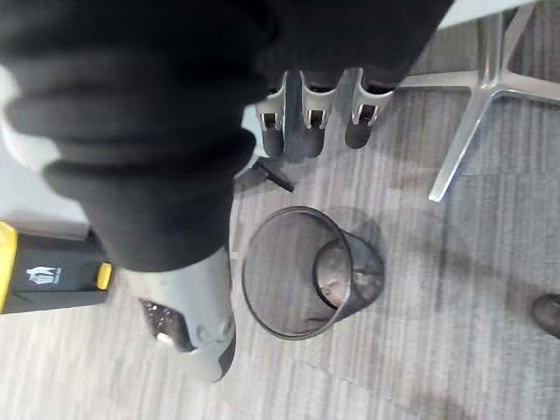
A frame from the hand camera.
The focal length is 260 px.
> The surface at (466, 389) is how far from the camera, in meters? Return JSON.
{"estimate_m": 0.513}
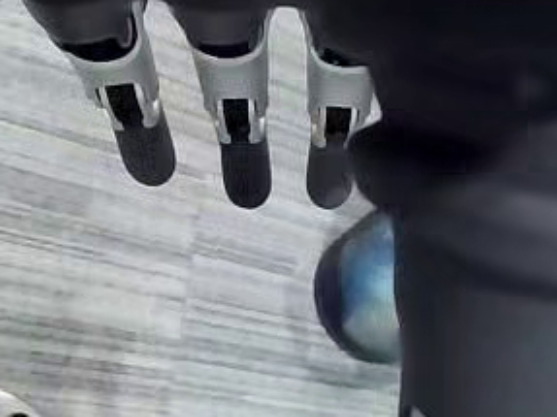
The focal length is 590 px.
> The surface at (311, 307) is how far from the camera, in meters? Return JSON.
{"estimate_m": 0.646}
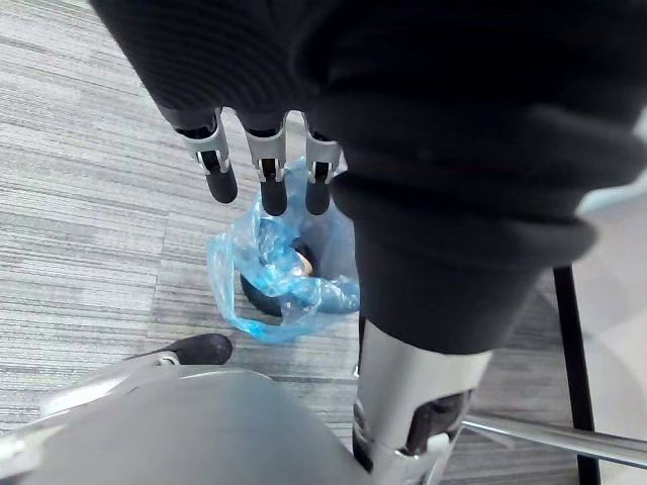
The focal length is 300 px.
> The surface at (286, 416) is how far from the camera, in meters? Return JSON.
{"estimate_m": 0.131}
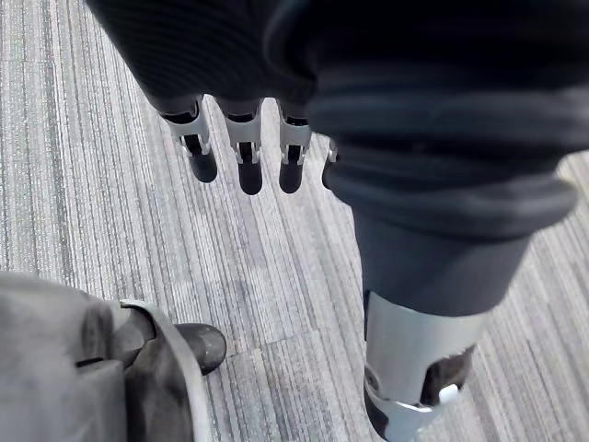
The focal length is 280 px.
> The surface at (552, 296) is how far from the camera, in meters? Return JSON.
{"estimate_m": 0.581}
